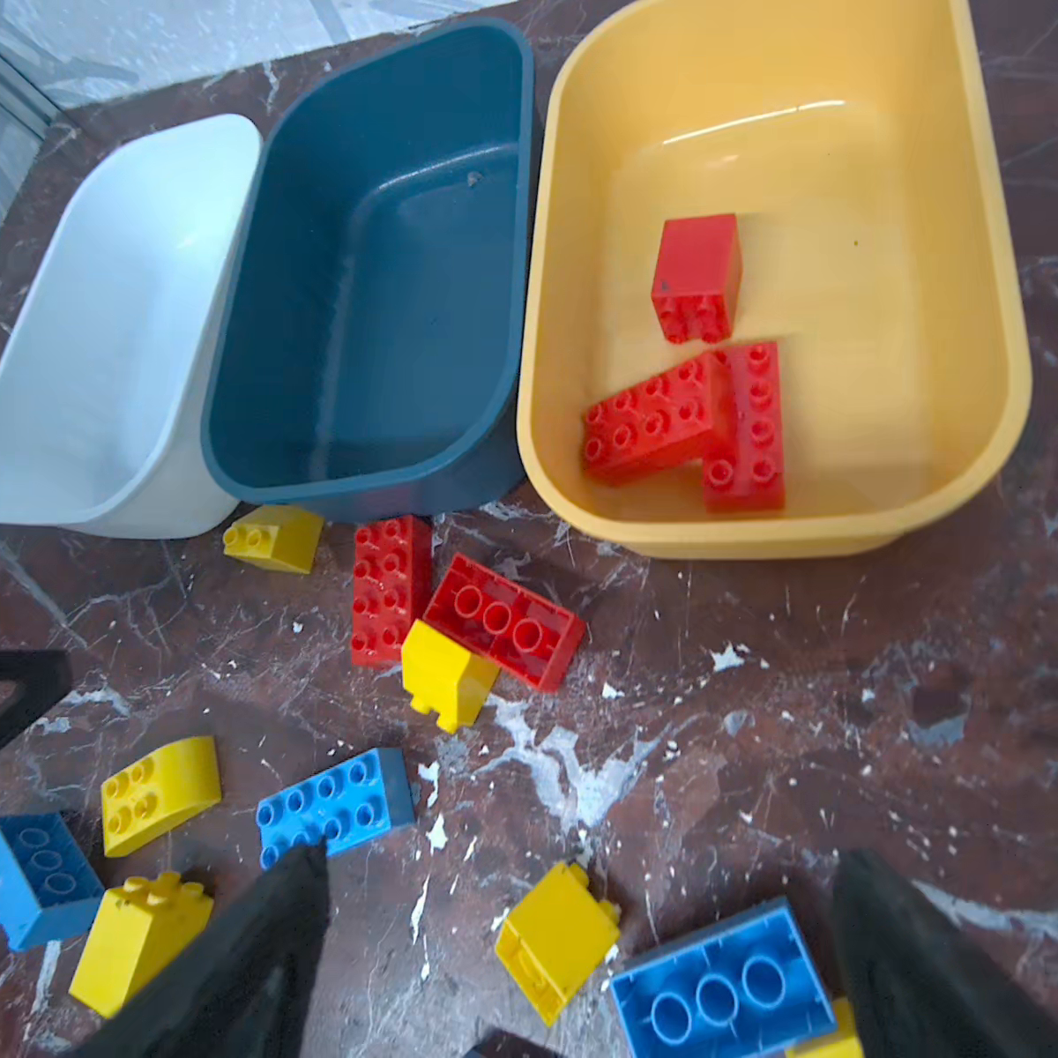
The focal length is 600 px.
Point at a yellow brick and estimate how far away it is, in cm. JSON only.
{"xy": [559, 924], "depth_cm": 21.0}
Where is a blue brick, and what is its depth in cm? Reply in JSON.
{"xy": [718, 984], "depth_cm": 19.5}
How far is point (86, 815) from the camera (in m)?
0.32
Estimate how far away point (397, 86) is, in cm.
33.7
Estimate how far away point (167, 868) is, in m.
0.29
